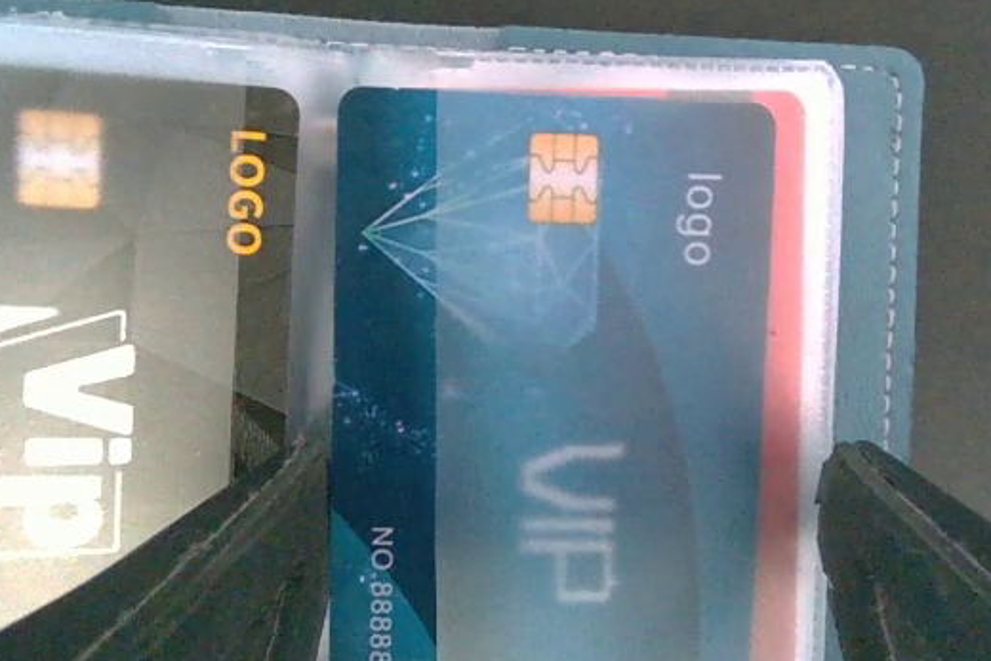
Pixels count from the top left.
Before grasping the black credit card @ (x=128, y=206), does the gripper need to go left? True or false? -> True
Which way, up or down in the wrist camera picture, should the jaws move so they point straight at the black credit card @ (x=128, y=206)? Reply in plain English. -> I'd say up.
